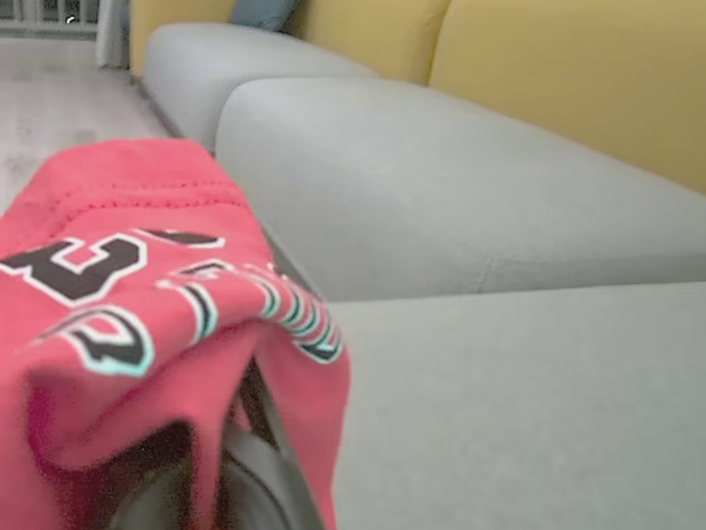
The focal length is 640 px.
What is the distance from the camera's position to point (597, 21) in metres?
1.464

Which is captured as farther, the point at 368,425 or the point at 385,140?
the point at 385,140

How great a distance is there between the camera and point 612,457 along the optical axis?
45.7cm

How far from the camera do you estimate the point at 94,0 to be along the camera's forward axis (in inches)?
154.27

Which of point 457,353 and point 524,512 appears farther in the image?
point 457,353

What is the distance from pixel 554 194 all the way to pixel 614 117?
542mm

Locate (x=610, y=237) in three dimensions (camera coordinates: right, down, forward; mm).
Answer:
(311, -35, 895)

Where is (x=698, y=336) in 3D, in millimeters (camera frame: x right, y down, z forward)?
(293, 62, 641)

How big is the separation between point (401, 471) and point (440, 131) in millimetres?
911

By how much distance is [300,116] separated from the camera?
134.0cm

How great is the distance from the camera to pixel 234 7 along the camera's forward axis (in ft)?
9.443

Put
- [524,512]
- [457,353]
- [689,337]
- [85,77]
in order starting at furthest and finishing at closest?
1. [85,77]
2. [689,337]
3. [457,353]
4. [524,512]

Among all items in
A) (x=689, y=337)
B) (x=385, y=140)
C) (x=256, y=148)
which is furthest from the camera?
(x=256, y=148)

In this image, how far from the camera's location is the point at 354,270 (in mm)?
1030

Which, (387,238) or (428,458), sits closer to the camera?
(428,458)

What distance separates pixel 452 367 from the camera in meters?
0.520

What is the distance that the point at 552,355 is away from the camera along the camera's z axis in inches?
22.18

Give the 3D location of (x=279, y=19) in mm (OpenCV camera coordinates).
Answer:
(-295, -1003, 2616)

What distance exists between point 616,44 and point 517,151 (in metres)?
0.441

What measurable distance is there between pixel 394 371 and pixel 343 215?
0.589 m

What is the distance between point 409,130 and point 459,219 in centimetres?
38.4

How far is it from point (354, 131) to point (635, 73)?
575mm

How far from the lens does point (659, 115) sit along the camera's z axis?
1.345 metres
